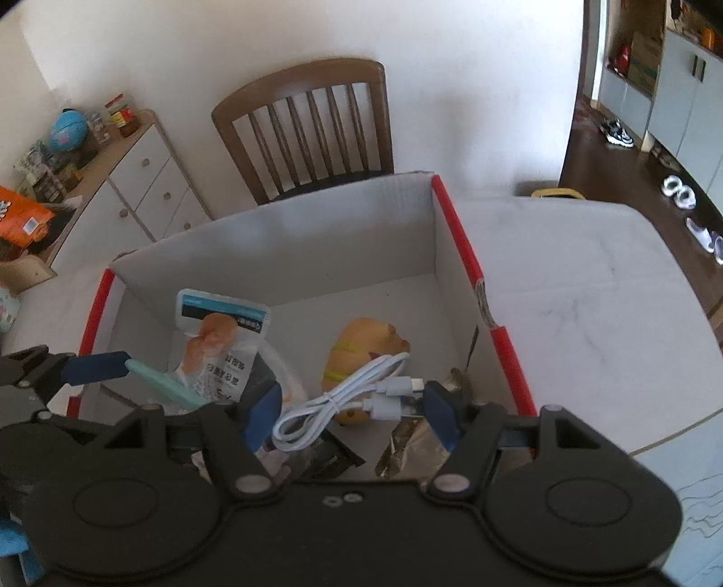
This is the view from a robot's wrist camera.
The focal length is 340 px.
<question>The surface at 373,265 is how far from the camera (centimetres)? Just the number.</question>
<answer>28.0</answer>
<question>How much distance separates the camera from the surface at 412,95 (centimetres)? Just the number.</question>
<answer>79.8</answer>
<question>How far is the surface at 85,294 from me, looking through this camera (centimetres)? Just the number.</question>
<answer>39.6</answer>
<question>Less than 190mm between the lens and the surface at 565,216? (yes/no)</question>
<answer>No</answer>
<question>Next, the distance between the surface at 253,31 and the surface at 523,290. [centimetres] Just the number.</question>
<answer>88.0</answer>
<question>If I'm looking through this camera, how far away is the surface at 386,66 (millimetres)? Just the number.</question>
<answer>725</answer>
